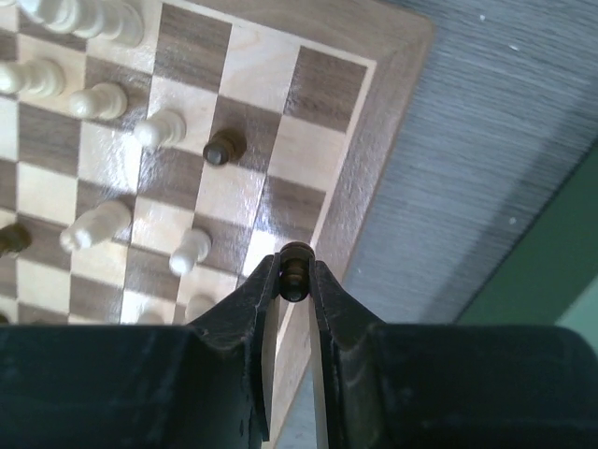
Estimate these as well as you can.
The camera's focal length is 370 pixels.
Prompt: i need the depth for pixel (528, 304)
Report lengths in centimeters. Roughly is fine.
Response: 18 cm

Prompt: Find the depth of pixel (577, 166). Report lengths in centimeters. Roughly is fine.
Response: 19 cm

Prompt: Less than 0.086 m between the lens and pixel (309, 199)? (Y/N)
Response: N

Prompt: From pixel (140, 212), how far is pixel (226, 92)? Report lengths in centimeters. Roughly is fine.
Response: 8 cm

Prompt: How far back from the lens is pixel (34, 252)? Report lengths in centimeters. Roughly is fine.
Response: 20 cm

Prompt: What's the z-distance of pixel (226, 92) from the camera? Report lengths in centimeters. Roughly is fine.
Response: 16 cm

